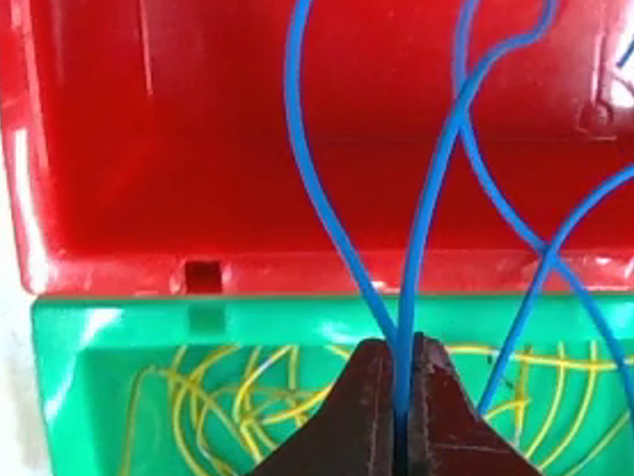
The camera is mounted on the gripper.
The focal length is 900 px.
Query: Camera distance of the spot at <490, 133>? Roughly is fine.
Result: 0.24 metres.
Query: What is the distance between the camera and the spot at <140, 42>? Roughly is fine.
Result: 0.23 metres.
Query: Estimate the distance from the camera to the spot at <534, 472>. Roughly is fine.
Result: 0.09 metres.
Query: Is the spot at <69, 266> nearer the camera than the spot at <378, 355>, or is it the reverse?
Result: The spot at <378, 355>.
Query: From where this photo was taken, how far away is the spot at <120, 273>? Roughly is fine.
Result: 0.17 metres.
Query: Guess how far the spot at <333, 335> is from the lens. Roughly is fine.
Result: 0.17 metres.
Query: Based on this photo, what's the distance between the spot at <378, 355> and the spot at <534, 472>? Roughly is fine.
Result: 0.05 metres.
